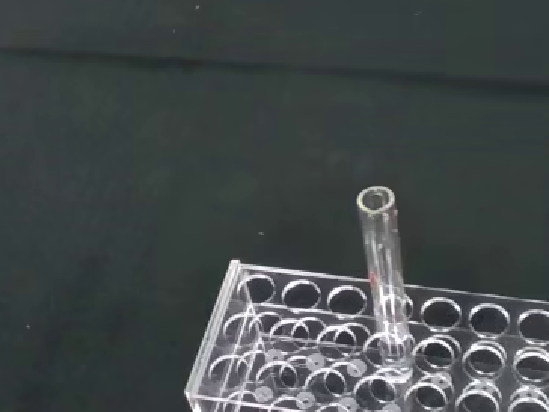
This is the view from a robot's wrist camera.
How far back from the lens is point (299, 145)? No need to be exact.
That's 63 centimeters.
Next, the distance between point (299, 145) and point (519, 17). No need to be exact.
Just about 20 centimeters.
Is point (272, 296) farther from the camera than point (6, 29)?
nope
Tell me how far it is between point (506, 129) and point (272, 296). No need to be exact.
Roughly 22 centimeters in a straight line.
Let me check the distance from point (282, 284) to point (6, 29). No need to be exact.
Looks like 39 centimeters.
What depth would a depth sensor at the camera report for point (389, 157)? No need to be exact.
I'd estimate 61 centimeters.
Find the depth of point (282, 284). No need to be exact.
It's roughly 48 centimeters from the lens.
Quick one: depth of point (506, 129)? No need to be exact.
Its depth is about 62 centimeters.
